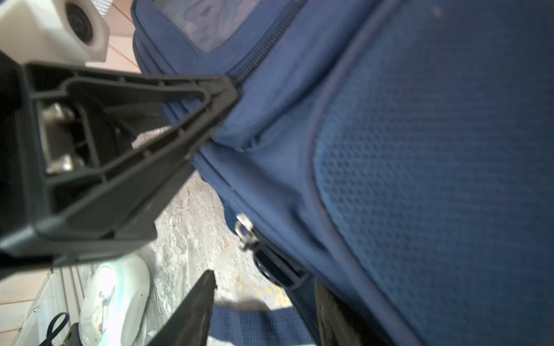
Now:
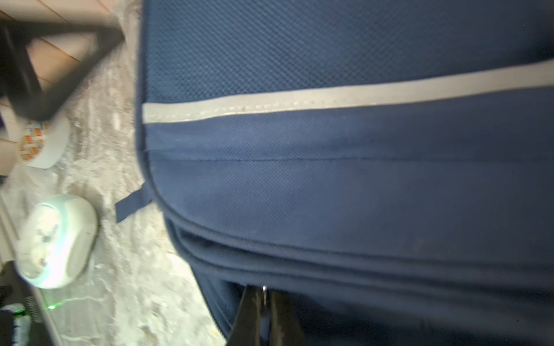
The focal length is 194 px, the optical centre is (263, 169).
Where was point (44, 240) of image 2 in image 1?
[104, 303]
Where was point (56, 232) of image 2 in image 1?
[114, 295]
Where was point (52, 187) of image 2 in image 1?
hidden
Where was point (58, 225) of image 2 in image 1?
[115, 287]
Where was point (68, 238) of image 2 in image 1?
[124, 302]
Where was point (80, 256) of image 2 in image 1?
[134, 321]
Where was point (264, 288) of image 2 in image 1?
moved
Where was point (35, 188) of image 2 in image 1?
hidden
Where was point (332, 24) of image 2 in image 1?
out of view
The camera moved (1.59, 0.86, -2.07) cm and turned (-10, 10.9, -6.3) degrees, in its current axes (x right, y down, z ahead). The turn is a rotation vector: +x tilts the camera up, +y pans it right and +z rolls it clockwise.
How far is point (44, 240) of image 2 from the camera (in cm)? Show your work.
In image 1: (104, 303)
Lens distortion: small, but non-square pixels can throw off triangulation
Depth ≈ 23.9 cm
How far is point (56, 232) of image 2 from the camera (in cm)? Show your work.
In image 1: (114, 295)
Lens distortion: small, but non-square pixels can throw off triangulation
Depth ≈ 23.0 cm
